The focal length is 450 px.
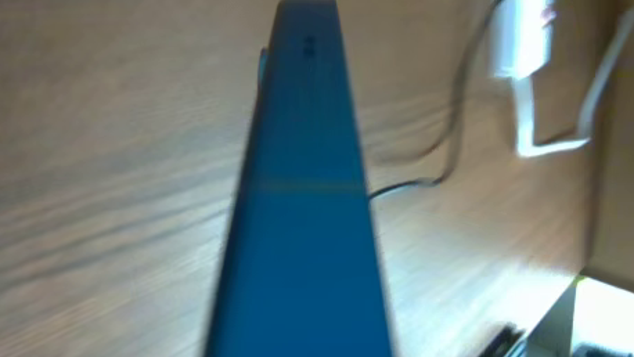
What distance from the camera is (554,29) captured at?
51.9 cm

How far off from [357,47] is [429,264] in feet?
0.706

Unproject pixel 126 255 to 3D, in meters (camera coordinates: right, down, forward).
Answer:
(-0.092, 0.037, 0.213)

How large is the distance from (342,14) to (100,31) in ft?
0.491

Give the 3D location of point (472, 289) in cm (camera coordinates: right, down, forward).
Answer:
(16.9, 12.2, 48.8)

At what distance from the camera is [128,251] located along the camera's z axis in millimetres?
213

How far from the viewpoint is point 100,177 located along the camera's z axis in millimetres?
200

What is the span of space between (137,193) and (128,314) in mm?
62

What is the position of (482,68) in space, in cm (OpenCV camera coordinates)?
(15.3, -10.1, 42.1)

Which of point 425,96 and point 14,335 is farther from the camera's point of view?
point 425,96

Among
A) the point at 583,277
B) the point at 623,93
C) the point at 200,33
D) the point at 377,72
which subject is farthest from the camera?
the point at 583,277

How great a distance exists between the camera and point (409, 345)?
0.415 m

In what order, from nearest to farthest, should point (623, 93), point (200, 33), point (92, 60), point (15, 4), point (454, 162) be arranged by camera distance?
point (15, 4)
point (92, 60)
point (200, 33)
point (454, 162)
point (623, 93)

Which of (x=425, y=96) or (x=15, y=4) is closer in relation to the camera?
(x=15, y=4)

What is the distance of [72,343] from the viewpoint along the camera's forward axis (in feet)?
0.661

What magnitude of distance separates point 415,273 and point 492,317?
20.7cm

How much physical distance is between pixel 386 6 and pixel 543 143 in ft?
1.113

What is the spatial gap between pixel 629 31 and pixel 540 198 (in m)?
0.326

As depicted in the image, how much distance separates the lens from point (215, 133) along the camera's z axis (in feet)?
0.776

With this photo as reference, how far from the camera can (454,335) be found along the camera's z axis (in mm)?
478

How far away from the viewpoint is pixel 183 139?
8.84 inches

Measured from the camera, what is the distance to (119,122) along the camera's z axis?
0.662 ft

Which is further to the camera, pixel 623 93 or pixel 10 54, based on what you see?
pixel 623 93
